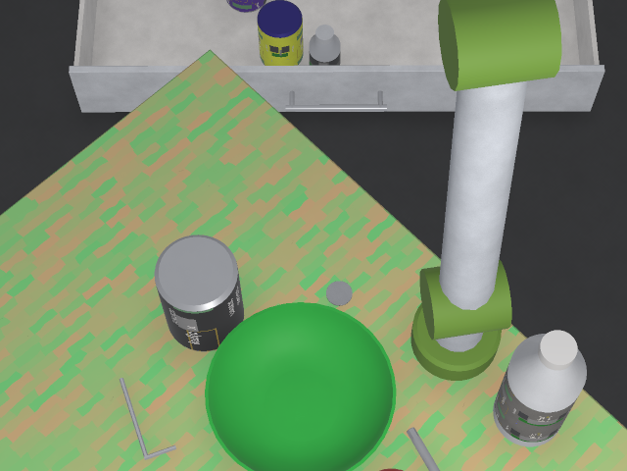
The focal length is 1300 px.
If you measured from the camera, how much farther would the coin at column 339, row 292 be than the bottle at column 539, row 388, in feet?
0.6
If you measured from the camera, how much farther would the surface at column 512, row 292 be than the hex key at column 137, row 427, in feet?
2.8
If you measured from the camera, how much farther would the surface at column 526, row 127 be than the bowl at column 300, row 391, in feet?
3.1
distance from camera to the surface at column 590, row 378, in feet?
6.5
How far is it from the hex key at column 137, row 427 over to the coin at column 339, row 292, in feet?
0.8
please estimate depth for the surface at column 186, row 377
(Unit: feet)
4.0
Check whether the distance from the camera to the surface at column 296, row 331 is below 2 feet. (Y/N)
N
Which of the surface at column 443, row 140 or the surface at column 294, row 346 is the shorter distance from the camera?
surface at column 294, row 346
